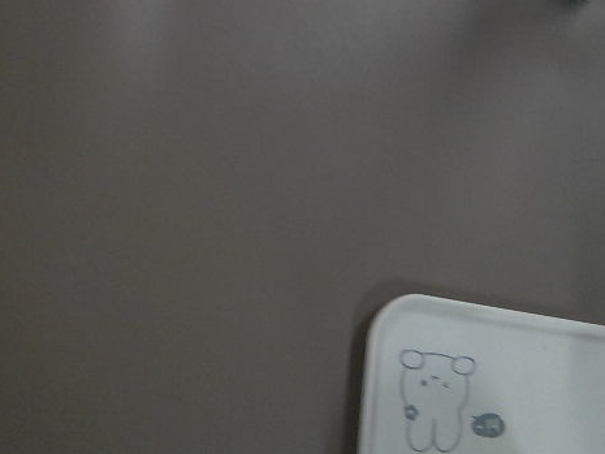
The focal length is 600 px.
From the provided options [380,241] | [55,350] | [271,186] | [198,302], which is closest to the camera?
[55,350]

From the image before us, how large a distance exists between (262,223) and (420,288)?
4.74 inches

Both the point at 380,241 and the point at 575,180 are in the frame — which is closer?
the point at 380,241

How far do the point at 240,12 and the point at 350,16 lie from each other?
79 mm

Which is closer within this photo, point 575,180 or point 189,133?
point 189,133

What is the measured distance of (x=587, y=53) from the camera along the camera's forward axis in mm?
492

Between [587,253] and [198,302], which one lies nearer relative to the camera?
[198,302]

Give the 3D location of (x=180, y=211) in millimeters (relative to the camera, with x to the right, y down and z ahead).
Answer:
(-72, -9, 358)

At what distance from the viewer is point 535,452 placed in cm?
43.2

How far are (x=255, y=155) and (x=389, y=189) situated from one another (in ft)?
0.318

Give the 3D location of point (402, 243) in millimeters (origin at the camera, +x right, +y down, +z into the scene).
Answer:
(68, 11, 411)

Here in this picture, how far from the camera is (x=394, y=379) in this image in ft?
1.297

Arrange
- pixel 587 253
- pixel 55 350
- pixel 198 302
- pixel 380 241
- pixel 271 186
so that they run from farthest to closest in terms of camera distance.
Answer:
pixel 587 253, pixel 380 241, pixel 271 186, pixel 198 302, pixel 55 350

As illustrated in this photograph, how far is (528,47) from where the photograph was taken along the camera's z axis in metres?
0.469

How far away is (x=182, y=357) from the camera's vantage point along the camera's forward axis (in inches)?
13.80

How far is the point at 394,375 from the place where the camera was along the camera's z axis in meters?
0.395

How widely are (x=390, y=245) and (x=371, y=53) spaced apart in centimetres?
13.4

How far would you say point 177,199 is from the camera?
358mm

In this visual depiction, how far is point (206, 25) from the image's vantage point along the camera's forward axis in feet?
1.230

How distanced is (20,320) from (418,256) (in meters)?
0.248

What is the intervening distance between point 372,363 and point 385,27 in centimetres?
23.1

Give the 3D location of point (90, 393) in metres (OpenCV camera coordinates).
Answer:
(-0.115, 0.090, 0.331)

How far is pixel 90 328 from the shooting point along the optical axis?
334mm
